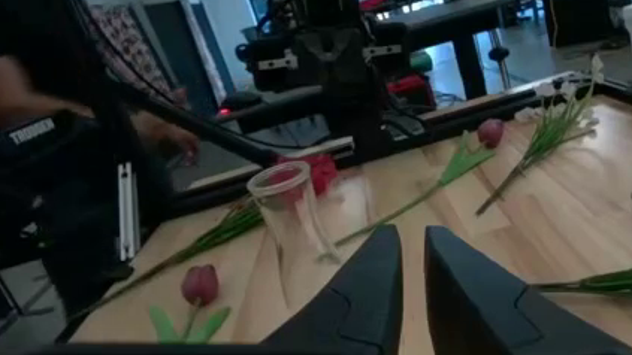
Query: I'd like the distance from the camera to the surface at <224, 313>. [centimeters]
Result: 48.0 centimeters
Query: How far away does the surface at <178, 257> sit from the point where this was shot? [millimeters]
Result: 633 millimeters
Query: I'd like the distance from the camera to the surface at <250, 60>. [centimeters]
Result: 58.3 centimeters
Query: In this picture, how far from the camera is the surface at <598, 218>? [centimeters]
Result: 41.4 centimeters
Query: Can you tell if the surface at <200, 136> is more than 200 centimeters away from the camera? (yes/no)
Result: no
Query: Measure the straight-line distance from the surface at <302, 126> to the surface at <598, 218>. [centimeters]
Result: 80.2 centimeters
